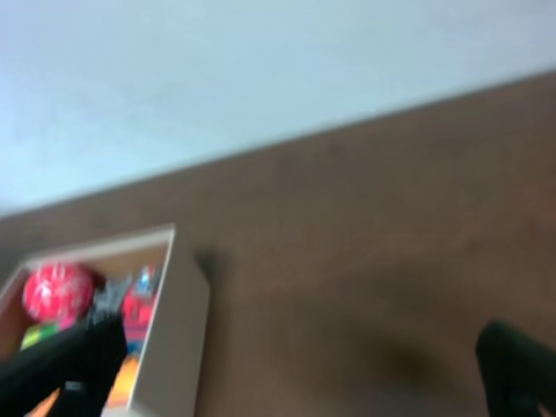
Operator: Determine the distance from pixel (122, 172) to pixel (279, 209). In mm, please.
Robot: 337 millimeters.
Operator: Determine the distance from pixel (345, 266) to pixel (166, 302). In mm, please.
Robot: 204 millimeters.
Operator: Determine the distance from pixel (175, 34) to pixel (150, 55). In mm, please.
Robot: 52 millimeters.
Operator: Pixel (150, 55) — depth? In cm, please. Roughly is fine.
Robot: 58 centimeters.
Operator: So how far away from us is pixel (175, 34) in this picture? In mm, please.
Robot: 567 millimeters.
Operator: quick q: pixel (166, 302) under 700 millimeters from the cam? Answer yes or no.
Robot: Yes.
